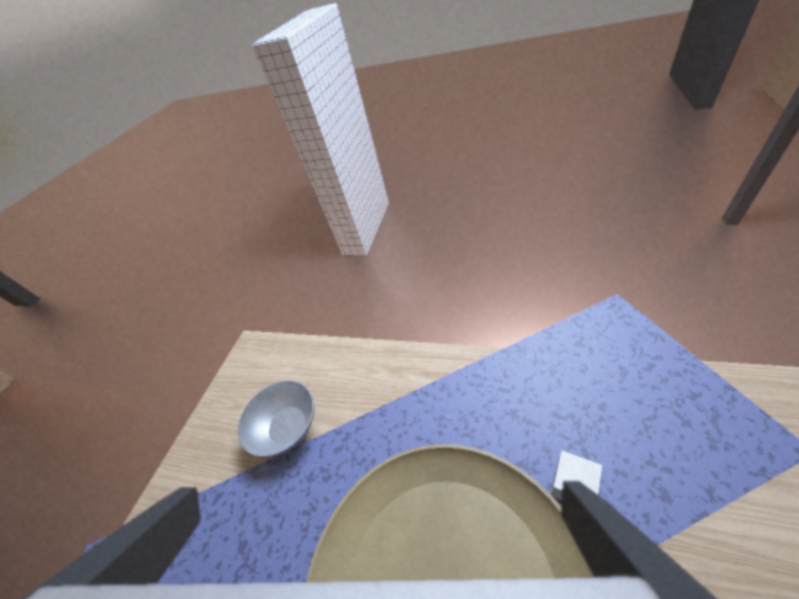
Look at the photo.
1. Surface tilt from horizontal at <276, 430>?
1°
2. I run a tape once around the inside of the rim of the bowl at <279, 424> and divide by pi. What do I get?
9 cm
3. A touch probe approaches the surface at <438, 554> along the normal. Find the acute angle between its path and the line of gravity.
0°
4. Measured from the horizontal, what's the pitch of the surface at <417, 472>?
31°
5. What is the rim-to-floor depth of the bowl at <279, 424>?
3 cm
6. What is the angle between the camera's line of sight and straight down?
44°
